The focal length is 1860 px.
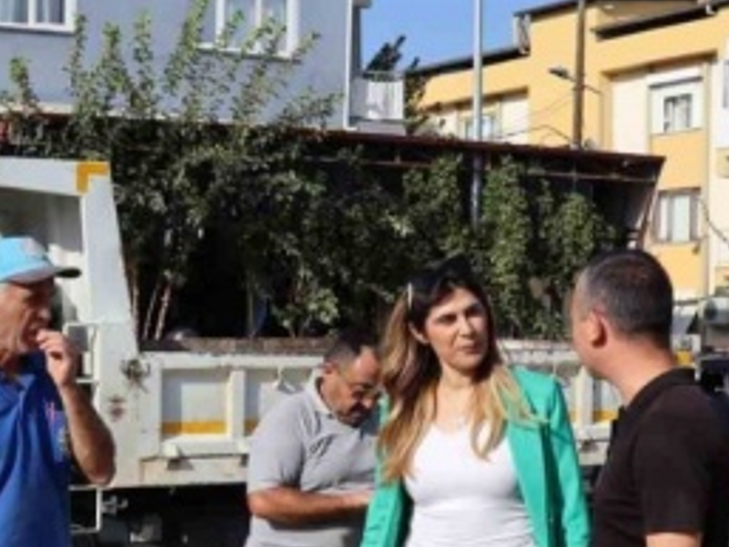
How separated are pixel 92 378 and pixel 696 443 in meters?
6.07

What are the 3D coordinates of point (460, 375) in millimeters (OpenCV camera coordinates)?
(244, 260, 4748)

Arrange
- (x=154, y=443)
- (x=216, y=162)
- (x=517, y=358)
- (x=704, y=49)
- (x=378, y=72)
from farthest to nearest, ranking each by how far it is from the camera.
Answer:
1. (x=704, y=49)
2. (x=378, y=72)
3. (x=216, y=162)
4. (x=517, y=358)
5. (x=154, y=443)

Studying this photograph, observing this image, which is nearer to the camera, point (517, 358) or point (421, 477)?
point (421, 477)

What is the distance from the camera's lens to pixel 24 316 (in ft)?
15.8

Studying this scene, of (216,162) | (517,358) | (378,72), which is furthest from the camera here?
(378,72)

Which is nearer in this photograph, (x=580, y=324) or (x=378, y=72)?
(x=580, y=324)

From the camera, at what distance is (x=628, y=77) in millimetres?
49262

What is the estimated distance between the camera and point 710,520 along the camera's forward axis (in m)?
3.96

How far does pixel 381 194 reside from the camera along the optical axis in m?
13.6

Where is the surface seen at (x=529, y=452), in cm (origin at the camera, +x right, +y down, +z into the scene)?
(40, 44, 461)

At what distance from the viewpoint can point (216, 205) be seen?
42.9ft

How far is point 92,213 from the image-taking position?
391 inches

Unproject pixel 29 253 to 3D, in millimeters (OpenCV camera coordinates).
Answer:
(-889, -53, 4912)

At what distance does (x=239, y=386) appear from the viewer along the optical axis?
10.1 meters

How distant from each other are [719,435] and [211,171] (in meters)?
10.5

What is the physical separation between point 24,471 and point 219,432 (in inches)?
205

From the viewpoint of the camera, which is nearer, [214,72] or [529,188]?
[529,188]

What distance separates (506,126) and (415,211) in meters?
40.0

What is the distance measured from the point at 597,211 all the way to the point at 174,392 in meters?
5.80

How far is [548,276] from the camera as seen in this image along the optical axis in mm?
14340

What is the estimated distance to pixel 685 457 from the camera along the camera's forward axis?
154 inches

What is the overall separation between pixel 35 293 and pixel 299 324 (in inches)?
342
